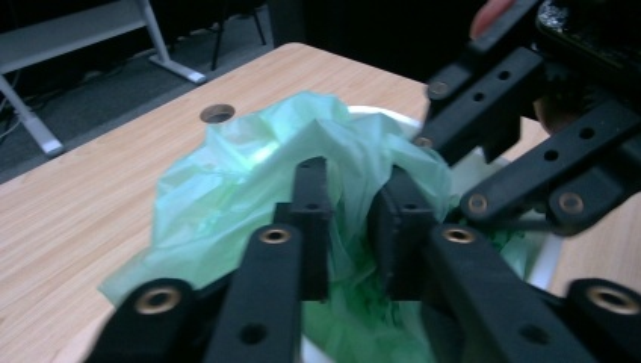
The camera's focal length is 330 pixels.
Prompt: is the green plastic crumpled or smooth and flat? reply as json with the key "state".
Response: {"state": "crumpled"}

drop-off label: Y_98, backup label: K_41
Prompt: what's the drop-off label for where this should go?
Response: the drop-off label is Y_98.

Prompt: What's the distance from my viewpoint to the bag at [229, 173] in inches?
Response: The distance between the lens and the bag at [229, 173] is 5.7 in.

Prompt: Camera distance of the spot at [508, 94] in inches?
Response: The picture puts the spot at [508, 94] at a depth of 4.6 in.

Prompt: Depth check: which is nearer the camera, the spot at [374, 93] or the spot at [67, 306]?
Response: In the comparison between the spot at [374, 93] and the spot at [67, 306], the closer to the camera is the spot at [67, 306].

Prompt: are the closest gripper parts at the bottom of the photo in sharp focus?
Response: no, the gripper parts nearest the camera look blurry.

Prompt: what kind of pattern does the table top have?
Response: light wood grain

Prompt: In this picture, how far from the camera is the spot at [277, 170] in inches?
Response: From the viewpoint of this photo, the spot at [277, 170] is 4.8 in away.

